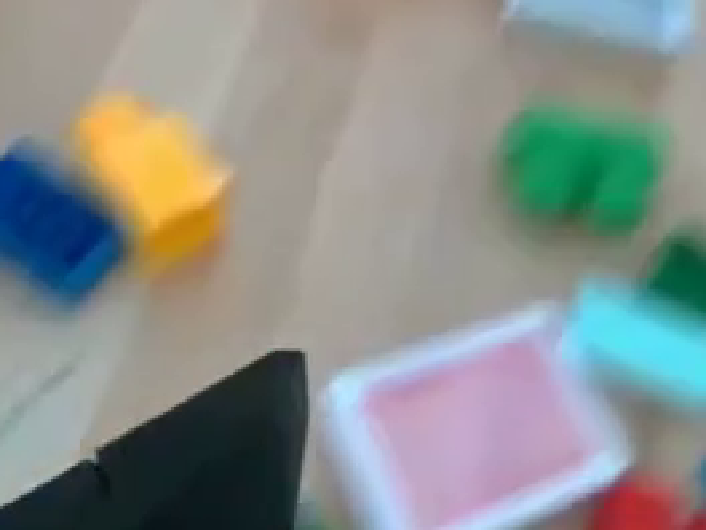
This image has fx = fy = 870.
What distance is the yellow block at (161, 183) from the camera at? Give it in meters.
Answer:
0.289 m
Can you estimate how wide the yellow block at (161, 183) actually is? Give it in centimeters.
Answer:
3.5 cm
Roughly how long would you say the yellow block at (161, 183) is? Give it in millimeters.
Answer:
62 mm
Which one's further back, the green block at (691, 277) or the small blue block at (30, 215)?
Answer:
the green block
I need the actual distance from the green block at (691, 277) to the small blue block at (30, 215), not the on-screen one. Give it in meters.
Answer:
0.241 m
